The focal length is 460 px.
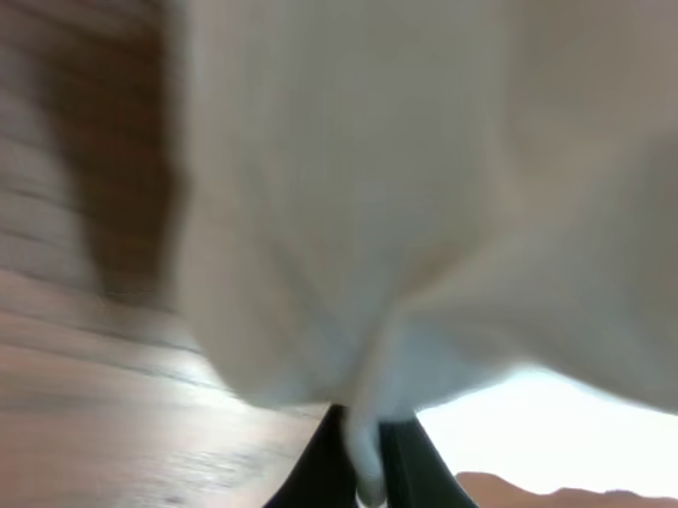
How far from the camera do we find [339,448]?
0.069m

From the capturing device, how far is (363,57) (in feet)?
0.225

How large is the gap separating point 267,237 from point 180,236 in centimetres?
1.4

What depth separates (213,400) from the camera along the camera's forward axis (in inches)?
3.76

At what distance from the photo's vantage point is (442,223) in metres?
0.086

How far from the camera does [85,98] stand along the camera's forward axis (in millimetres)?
63

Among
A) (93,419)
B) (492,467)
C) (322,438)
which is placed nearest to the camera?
(322,438)

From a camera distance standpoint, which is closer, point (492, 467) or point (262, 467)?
point (262, 467)

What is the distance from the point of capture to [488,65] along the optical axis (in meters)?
0.073

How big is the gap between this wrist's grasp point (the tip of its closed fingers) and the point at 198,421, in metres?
0.035

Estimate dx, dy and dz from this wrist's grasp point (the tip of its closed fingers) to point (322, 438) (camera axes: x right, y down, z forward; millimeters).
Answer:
(-8, -5, -23)

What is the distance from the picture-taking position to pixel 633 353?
11.2 cm

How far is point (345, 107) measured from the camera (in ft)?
0.237

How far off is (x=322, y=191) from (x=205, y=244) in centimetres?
2.2

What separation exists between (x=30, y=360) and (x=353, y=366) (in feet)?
0.192

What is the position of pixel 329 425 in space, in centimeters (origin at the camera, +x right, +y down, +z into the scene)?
(-0.1, 2.9, 7.6)

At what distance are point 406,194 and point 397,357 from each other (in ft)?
0.119

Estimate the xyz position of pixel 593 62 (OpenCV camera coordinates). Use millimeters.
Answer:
(44, -33, 76)

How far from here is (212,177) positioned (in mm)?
73

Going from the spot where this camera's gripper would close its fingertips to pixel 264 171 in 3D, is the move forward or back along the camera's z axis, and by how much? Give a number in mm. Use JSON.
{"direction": "back", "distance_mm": 20}

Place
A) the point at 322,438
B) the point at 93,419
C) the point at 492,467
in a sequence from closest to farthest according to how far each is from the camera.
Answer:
the point at 322,438, the point at 93,419, the point at 492,467

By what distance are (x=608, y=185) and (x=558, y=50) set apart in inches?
1.23

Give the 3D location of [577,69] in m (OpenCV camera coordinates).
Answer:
(0.041, -0.032, 0.077)

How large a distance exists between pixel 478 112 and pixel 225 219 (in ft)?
0.152

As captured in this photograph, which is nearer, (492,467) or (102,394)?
(102,394)

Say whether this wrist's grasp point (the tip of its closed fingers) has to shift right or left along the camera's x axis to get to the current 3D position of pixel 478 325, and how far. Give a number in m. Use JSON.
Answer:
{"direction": "right", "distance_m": 0.024}
